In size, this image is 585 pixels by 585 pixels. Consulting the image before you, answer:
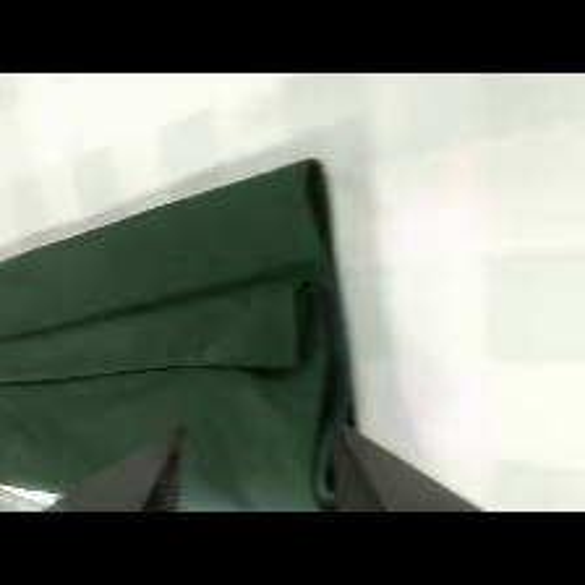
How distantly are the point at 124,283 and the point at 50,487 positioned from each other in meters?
0.183

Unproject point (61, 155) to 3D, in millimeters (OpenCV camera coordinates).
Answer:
(-118, -104, 367)

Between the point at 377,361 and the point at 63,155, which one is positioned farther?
the point at 63,155

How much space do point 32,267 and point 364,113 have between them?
26.6cm

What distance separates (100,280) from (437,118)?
22.3 cm

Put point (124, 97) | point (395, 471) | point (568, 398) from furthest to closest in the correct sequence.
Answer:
point (124, 97) > point (568, 398) > point (395, 471)

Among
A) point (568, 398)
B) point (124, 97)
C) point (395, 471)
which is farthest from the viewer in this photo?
point (124, 97)

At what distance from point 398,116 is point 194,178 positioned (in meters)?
0.114

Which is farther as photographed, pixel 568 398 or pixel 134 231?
pixel 134 231

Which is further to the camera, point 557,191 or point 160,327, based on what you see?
point 160,327

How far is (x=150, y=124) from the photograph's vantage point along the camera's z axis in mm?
311

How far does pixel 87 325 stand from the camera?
15.17 inches

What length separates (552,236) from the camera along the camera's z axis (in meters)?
0.201

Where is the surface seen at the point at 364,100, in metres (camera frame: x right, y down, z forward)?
(0.043, -0.087, 0.231)

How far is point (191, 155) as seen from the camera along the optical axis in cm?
29.8

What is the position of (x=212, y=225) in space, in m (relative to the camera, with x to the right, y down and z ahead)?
(-0.020, -0.049, 0.295)

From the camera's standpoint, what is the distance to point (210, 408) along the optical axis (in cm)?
32.2

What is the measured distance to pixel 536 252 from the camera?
0.674 ft

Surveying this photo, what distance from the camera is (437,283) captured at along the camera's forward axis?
0.771 ft

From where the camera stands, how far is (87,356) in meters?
0.393

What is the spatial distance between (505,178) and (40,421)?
1.187ft

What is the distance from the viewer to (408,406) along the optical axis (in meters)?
0.257

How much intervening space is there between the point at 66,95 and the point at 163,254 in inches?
4.55
